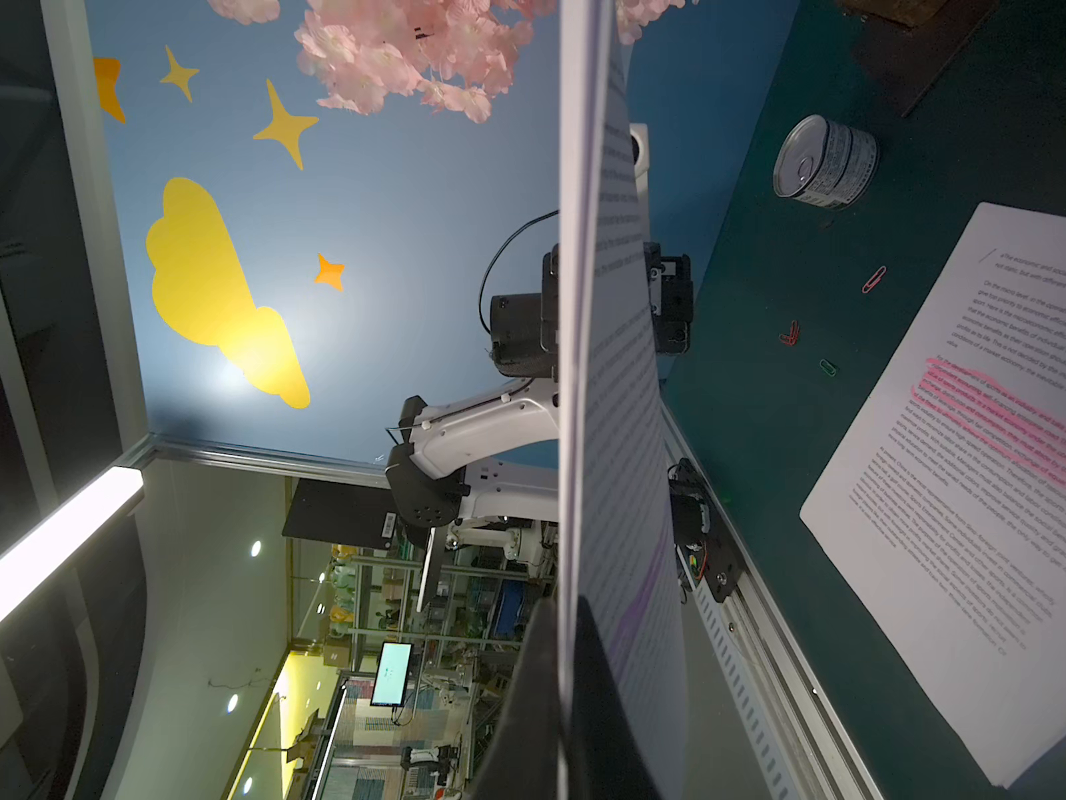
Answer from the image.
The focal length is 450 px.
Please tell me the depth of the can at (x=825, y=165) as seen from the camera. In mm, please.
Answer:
439mm
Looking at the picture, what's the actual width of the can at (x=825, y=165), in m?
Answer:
0.093m
